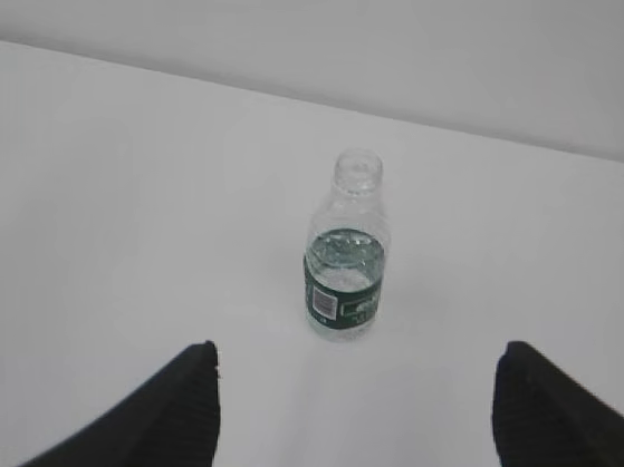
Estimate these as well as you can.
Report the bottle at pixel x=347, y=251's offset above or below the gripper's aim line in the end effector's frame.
It's 3.3 in down.

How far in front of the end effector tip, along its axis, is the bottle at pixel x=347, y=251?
Roughly 9.5 in ahead of the tips.

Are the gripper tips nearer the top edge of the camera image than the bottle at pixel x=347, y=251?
No.

